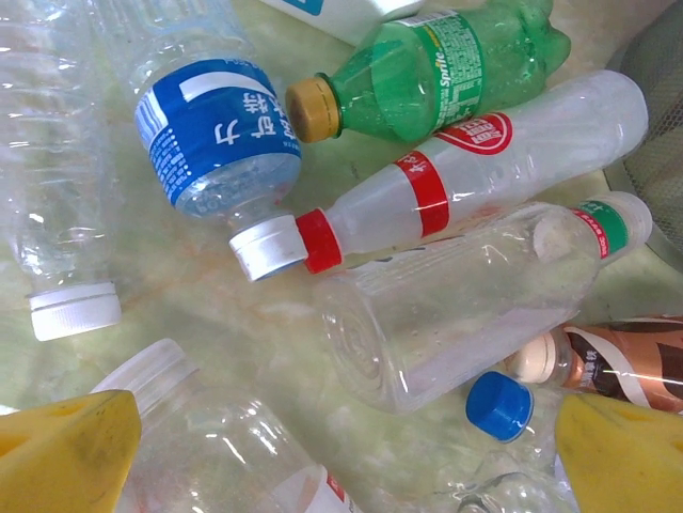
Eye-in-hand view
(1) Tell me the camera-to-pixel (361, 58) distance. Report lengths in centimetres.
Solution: 20.7 cm.
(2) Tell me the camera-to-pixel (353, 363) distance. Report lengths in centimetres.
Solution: 18.3 cm.
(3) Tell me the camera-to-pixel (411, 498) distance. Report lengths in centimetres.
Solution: 21.9 cm.
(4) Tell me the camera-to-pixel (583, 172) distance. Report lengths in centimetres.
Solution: 23.1 cm.
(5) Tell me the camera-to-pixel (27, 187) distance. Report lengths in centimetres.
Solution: 17.4 cm.
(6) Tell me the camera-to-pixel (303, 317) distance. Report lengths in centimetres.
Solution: 22.2 cm.
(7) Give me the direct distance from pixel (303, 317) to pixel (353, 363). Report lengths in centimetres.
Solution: 4.9 cm.
